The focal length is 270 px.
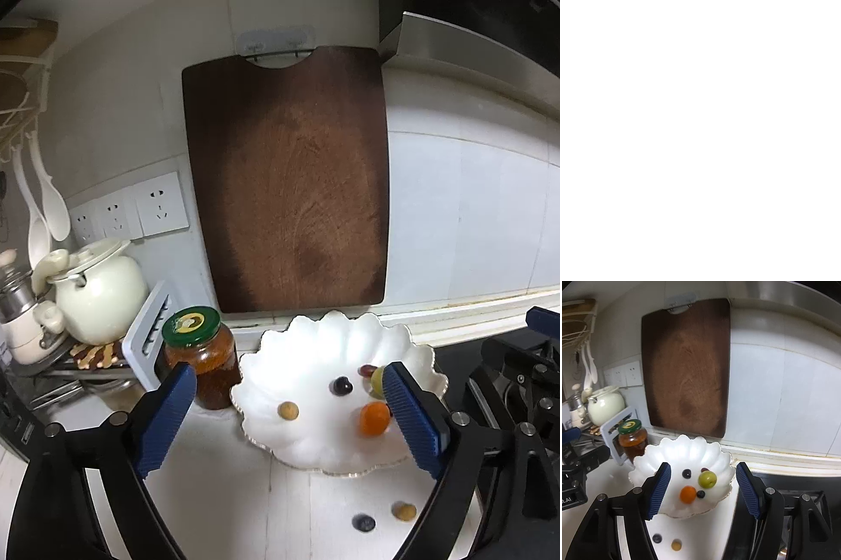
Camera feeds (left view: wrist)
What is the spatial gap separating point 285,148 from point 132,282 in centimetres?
28.2

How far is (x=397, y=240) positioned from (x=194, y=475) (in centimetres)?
45.9

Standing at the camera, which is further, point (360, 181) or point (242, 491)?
point (360, 181)

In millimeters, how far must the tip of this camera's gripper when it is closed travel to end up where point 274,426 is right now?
242

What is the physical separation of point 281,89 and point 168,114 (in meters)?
0.17

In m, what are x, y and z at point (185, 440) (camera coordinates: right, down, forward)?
(-0.142, 0.233, 0.320)

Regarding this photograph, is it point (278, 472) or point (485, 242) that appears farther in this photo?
point (485, 242)

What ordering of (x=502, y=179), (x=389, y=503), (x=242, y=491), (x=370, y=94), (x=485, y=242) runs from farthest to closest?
(x=485, y=242), (x=502, y=179), (x=370, y=94), (x=242, y=491), (x=389, y=503)

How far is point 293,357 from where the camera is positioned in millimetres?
417

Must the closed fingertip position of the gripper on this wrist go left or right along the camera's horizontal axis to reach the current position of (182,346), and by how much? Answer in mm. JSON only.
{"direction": "left", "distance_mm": 124}

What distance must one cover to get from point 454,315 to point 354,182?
13.10 inches

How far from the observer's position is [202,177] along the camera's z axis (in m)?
0.33

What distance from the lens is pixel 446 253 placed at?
39.6 centimetres

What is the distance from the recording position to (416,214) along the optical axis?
0.37m

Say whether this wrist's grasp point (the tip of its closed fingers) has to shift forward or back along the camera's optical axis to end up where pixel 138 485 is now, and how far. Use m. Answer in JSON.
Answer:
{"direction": "back", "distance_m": 0.084}

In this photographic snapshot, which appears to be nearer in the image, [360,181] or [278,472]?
[278,472]

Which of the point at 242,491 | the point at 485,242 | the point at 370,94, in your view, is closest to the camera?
the point at 242,491

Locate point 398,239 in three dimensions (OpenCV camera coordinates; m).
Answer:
(0.189, -0.067, 0.391)

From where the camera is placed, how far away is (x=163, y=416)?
0.255ft

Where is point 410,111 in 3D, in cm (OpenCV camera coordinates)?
(18.5, -24.8, 29.4)

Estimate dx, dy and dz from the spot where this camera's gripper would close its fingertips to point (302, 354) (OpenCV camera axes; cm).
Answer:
(3.1, 8.0, 29.4)

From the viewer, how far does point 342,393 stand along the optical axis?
1.152ft

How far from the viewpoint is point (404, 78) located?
0.884 feet

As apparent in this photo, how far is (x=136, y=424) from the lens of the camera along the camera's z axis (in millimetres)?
68

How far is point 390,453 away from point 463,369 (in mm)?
224

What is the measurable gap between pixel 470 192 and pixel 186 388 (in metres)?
0.47

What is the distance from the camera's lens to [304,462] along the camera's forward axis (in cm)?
25.1
